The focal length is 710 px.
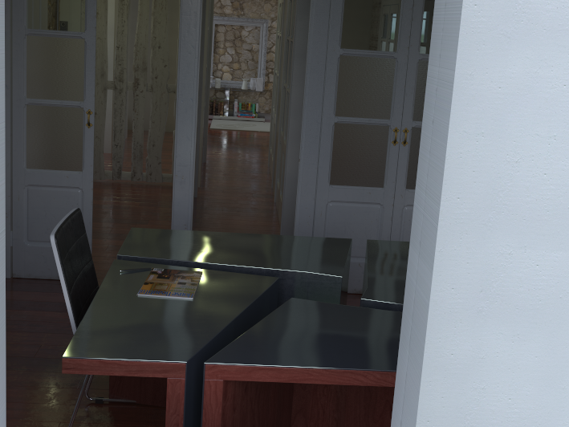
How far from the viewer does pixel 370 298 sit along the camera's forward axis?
2.98 metres

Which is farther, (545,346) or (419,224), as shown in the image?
(545,346)

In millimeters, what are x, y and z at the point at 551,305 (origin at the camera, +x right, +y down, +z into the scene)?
(650, 222, 1769)

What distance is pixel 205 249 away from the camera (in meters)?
3.44

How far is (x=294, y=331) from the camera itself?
2609 millimetres

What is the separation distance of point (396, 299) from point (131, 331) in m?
1.10

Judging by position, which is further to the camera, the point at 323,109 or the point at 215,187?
the point at 215,187

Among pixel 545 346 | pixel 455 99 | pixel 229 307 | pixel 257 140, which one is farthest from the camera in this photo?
pixel 257 140

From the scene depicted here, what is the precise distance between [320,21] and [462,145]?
2881mm

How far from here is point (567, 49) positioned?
63.2 inches

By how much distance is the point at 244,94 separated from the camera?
12.8 m

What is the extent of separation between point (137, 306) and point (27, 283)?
2.17 meters

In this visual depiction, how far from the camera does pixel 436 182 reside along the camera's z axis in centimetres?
150

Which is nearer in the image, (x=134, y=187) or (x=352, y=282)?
(x=352, y=282)

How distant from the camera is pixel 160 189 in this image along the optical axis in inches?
287

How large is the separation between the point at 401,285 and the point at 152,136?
4.72 metres

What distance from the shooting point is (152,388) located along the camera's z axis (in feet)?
10.8

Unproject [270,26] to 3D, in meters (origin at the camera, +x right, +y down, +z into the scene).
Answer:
(-0.26, -3.35, 12.47)

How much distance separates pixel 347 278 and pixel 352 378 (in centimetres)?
130

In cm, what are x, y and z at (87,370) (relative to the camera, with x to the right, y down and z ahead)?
(-63, 50, 232)

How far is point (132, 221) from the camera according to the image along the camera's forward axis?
6.11 m

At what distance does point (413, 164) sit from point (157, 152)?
3506 millimetres

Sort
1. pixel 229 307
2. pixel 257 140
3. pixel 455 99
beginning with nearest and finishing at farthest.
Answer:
1. pixel 455 99
2. pixel 229 307
3. pixel 257 140
